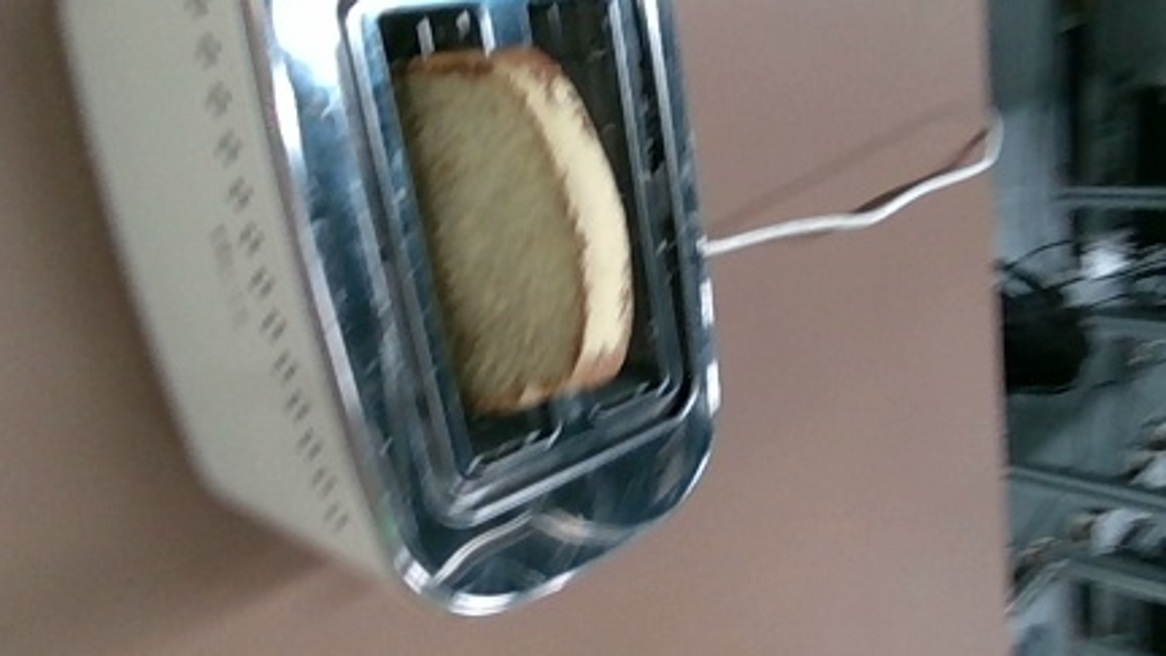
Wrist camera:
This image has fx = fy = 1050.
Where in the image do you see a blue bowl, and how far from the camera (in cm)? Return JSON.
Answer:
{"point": null, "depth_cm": null}
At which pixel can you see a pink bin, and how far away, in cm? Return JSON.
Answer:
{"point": null, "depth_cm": null}
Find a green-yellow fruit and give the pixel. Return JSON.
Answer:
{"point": null}
